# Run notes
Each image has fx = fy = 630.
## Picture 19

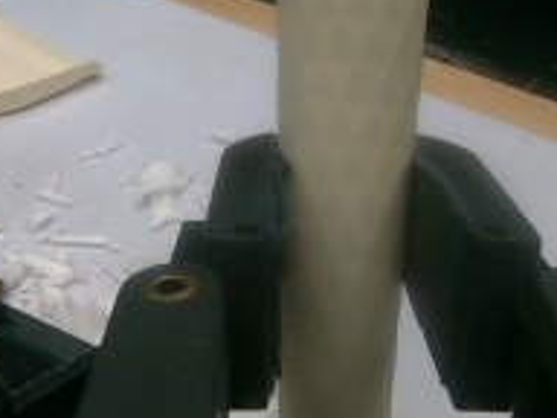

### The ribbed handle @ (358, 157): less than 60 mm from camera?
no

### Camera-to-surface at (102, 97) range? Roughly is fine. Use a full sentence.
The distance from the camera to the surface at (102, 97) is 466 mm.

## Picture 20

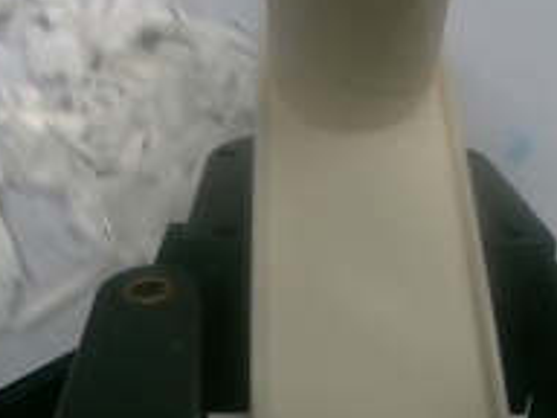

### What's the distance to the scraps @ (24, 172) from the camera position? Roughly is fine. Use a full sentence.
Seen from the camera, the scraps @ (24, 172) lie at a depth of 170 mm.

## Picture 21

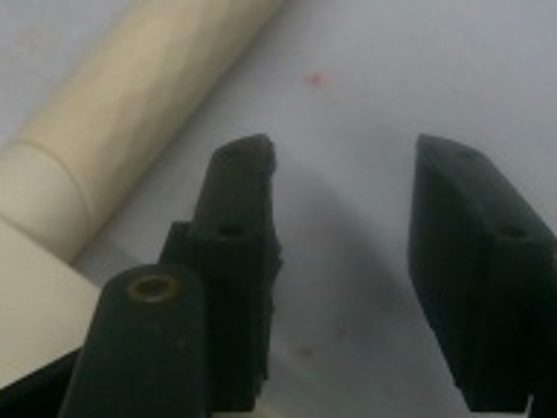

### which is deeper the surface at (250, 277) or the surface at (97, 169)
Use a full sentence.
Checking the surface at (250, 277) against the surface at (97, 169), the farther from the camera turns out to be the surface at (97, 169).

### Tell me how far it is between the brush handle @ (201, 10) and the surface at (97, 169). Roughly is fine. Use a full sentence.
Measured in 3D, the distance from the brush handle @ (201, 10) to the surface at (97, 169) is 36 mm.

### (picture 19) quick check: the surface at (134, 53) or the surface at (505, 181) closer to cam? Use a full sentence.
The nearer to the camera, of the surface at (134, 53) and the surface at (505, 181), is the surface at (505, 181).

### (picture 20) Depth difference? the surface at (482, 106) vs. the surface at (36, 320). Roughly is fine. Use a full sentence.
The surface at (482, 106) is more remote from the camera than the surface at (36, 320) by 36 mm.

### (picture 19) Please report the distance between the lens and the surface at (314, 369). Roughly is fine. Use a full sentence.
Looking through the camera, the surface at (314, 369) is about 101 mm away.

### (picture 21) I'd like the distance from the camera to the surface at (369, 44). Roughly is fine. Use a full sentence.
The photo places the surface at (369, 44) at a depth of 131 mm.

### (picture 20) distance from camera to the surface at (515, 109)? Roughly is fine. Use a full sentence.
The surface at (515, 109) appears at a camera distance of 189 mm.

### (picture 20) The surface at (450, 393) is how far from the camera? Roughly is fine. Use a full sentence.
The surface at (450, 393) sits 71 mm from the camera.

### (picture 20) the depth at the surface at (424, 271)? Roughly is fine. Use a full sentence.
The camera sees the surface at (424, 271) at a depth of 79 mm.

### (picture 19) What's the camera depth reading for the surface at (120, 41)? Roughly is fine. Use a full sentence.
From the lens, the surface at (120, 41) is about 538 mm away.

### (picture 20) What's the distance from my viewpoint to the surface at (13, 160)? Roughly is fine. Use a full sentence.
The distance from the camera to the surface at (13, 160) is 171 mm.

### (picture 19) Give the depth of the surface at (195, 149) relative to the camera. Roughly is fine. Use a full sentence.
Seen from the camera, the surface at (195, 149) lies at a depth of 420 mm.

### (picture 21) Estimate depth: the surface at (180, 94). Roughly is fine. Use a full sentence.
The z-distance from the camera to the surface at (180, 94) is 116 mm.

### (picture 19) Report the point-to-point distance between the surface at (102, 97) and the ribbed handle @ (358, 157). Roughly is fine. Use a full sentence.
distance from the surface at (102, 97) to the ribbed handle @ (358, 157) is roughly 410 mm

